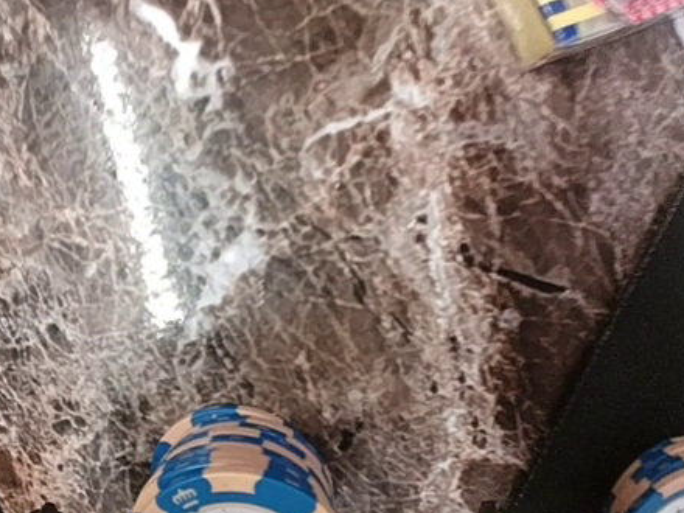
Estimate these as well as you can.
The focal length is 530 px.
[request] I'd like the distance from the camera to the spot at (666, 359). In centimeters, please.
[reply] Maybe 11.1 cm.
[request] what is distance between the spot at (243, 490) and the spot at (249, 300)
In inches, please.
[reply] Best guess: 1.6 in.
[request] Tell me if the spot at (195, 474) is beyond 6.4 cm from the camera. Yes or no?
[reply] Yes.
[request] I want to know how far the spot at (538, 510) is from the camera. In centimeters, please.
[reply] I'd estimate 11.4 cm.
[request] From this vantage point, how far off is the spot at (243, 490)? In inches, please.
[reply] Its depth is about 3.2 in.
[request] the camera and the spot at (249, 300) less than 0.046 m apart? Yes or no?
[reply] No.
